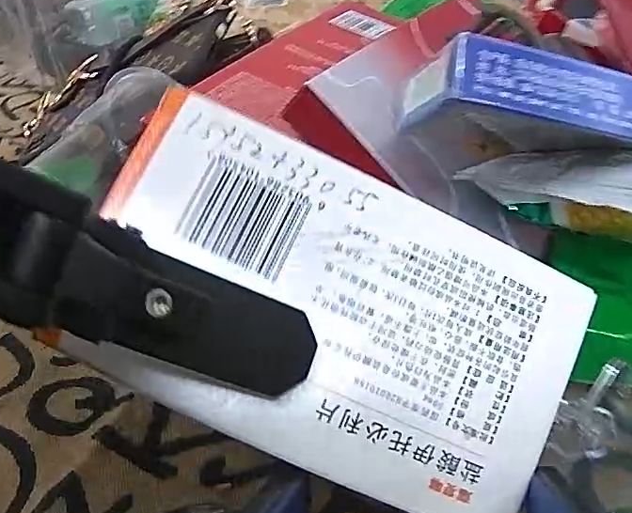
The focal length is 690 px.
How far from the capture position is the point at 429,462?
13.2 centimetres

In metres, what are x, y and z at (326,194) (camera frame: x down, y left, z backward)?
(-0.013, -0.002, -0.141)

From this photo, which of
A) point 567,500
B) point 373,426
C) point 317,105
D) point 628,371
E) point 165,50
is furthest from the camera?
point 165,50

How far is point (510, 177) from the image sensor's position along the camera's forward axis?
0.717 feet

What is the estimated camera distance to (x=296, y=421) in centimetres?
13.0

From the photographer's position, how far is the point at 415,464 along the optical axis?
0.433ft

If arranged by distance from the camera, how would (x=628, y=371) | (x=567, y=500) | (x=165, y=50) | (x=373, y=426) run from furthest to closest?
1. (x=165, y=50)
2. (x=628, y=371)
3. (x=373, y=426)
4. (x=567, y=500)

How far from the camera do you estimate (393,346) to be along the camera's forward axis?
13.6 centimetres

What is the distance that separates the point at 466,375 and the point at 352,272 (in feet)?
0.102

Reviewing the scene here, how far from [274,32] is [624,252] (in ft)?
0.671

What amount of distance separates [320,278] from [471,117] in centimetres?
7.7

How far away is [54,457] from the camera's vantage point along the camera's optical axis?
0.199m

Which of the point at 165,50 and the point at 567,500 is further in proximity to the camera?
the point at 165,50

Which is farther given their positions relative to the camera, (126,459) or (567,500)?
(126,459)

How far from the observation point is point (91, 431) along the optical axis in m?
0.207

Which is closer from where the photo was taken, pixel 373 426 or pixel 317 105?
pixel 373 426

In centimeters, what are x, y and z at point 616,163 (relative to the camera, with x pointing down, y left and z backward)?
(-2.9, -8.7, -19.1)

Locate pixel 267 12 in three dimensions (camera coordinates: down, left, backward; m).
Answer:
(-0.138, 0.030, -0.383)

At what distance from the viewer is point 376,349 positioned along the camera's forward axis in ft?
0.443

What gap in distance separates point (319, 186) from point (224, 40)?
207 mm

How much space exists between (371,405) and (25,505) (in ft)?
0.385

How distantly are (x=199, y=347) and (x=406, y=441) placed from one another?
5.0 cm

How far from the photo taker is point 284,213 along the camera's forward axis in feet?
0.454
